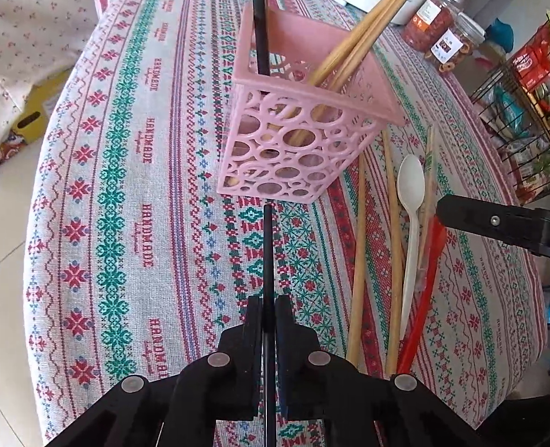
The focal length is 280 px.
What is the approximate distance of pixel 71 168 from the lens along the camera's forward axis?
0.152 m

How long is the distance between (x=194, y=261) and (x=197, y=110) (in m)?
0.118

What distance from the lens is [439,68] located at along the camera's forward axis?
37.5 centimetres

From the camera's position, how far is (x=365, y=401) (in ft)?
0.186

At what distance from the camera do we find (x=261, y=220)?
183mm

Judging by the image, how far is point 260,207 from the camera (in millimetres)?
186

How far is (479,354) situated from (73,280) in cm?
33.7

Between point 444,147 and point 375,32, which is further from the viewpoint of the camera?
point 444,147

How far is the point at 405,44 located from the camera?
15.03 inches

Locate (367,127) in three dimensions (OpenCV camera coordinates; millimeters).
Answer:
(43, -45, 120)

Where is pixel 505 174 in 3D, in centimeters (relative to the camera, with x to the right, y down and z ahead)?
(36.3, -8.1, 32.2)

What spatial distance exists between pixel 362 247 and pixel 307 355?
0.129 meters

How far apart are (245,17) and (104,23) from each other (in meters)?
0.231

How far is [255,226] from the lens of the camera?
0.180 meters

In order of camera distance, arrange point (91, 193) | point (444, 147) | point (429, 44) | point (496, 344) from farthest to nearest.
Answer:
1. point (429, 44)
2. point (444, 147)
3. point (496, 344)
4. point (91, 193)

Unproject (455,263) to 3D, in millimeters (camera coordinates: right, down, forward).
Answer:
(174, 37, 227)

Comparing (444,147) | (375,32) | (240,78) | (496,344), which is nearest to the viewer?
(240,78)

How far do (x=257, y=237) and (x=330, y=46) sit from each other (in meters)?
0.129

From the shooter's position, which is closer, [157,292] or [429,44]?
[157,292]

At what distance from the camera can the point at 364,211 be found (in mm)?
206

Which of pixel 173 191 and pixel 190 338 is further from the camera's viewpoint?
pixel 173 191

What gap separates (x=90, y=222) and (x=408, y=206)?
0.789ft

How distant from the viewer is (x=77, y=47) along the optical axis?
1.249 feet
